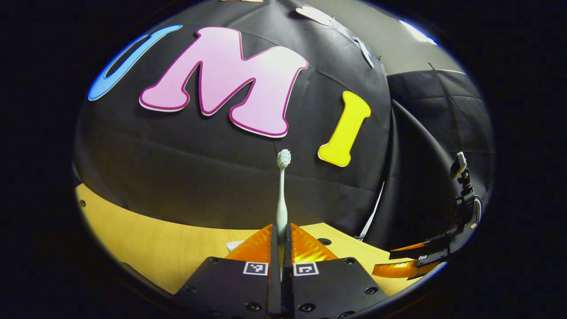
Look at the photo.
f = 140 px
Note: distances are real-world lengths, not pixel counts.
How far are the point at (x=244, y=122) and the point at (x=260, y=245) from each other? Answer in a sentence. The vector from the point at (x=244, y=122) to the point at (x=260, y=245) has a length of 281mm.
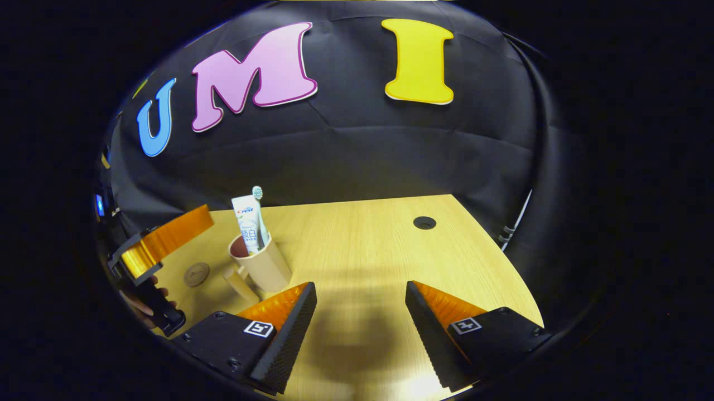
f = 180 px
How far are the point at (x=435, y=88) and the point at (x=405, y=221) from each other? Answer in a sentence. The vector from the point at (x=435, y=88) to the point at (x=405, y=221) has a length of 385mm.
